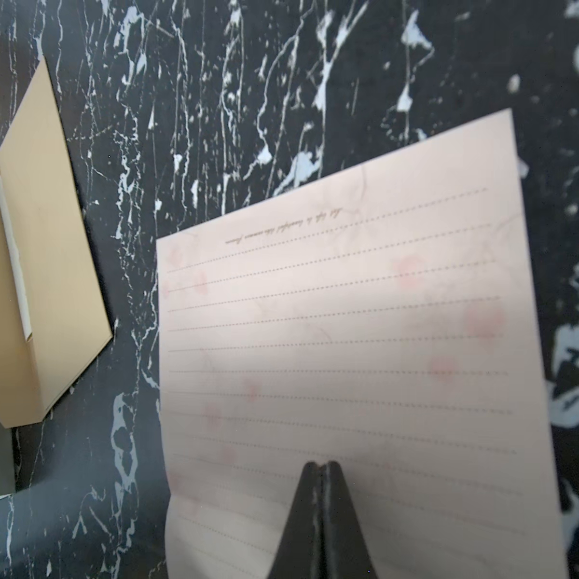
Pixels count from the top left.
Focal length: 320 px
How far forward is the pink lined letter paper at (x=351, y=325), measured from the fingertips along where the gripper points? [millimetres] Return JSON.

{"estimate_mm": 16}

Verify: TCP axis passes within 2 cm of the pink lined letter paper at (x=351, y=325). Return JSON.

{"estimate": false}

